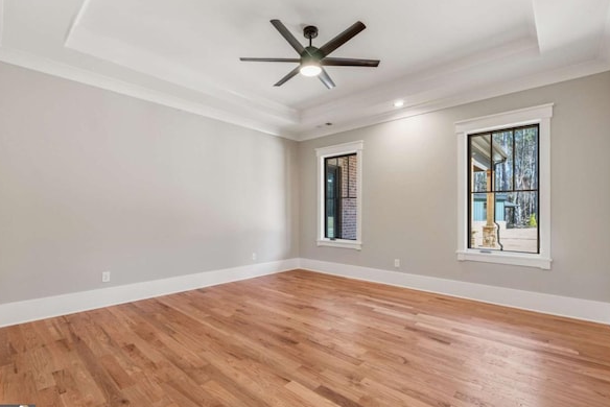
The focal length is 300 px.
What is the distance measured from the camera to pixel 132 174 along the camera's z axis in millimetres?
3951

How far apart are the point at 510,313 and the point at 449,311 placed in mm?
667

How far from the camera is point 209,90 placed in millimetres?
4227

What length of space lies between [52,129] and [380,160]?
441 cm

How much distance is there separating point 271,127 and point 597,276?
5.01 meters

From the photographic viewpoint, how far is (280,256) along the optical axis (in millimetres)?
5968

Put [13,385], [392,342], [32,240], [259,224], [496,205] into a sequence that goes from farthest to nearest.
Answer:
[259,224], [496,205], [32,240], [392,342], [13,385]

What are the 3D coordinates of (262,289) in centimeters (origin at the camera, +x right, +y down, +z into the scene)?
(-64, 129, 454)

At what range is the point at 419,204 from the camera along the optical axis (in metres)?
4.60

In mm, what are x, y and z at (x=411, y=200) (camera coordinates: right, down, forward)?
(1631, -42, 4692)

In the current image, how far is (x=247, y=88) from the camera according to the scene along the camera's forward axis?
451cm

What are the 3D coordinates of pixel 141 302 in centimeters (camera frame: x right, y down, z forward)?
(-209, 126, 386)

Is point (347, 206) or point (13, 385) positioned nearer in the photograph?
point (13, 385)

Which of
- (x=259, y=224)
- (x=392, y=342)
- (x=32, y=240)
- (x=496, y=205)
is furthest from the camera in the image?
(x=259, y=224)

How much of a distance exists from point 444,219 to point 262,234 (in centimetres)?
307

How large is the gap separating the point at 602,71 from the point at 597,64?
9 centimetres

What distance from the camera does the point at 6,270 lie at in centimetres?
305

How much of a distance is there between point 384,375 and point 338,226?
12.8 feet

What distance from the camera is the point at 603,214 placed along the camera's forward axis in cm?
323

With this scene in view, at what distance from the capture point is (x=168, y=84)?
3880 mm

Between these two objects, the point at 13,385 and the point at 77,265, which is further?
the point at 77,265

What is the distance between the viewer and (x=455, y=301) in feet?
13.1

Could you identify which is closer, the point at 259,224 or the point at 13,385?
the point at 13,385
